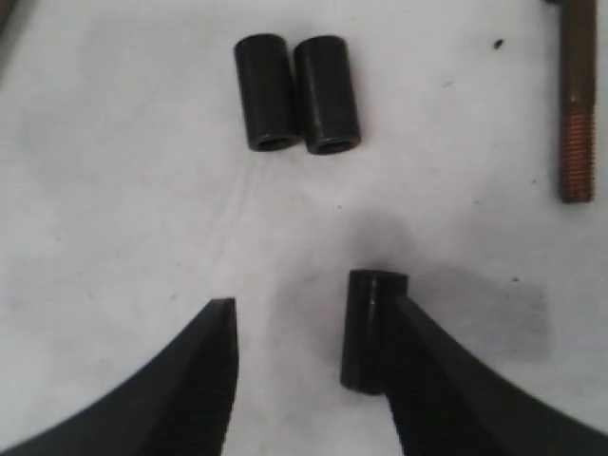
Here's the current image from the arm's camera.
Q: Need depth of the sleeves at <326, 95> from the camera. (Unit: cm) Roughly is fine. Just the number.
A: 14
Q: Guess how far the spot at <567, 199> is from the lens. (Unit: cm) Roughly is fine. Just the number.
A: 14
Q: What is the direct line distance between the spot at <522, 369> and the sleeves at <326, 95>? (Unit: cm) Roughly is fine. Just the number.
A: 10
